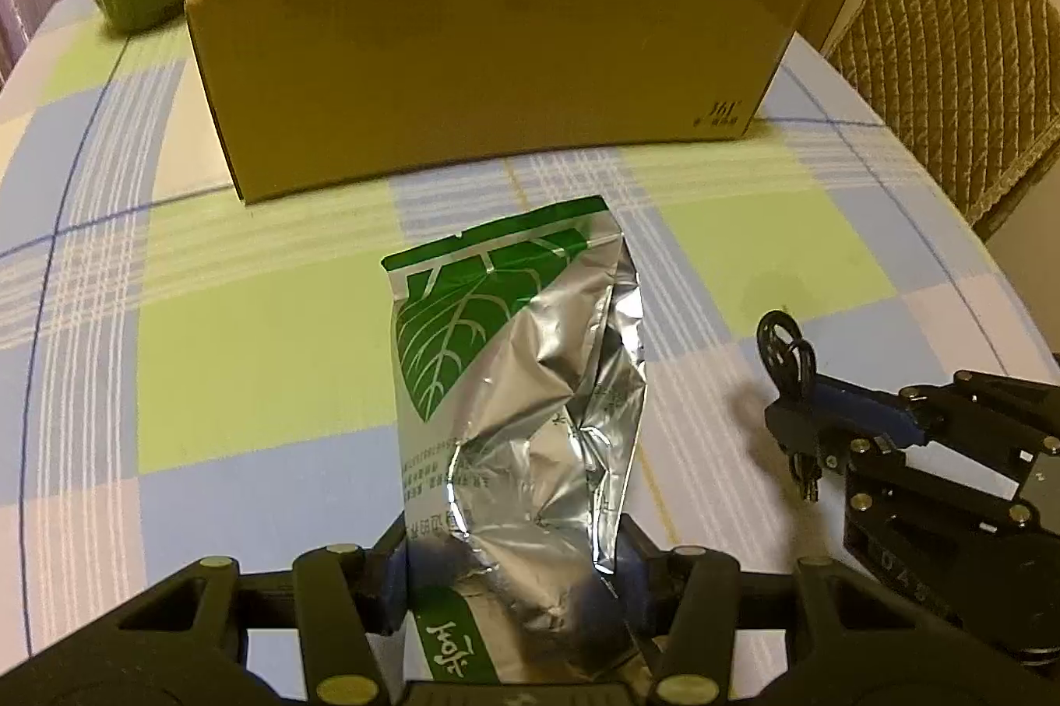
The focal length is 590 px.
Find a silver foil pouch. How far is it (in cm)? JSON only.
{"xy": [519, 318], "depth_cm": 13.2}
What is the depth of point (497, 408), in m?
0.127
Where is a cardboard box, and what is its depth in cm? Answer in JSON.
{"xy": [367, 34], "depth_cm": 21.4}
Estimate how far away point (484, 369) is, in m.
0.129
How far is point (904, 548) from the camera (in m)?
0.150
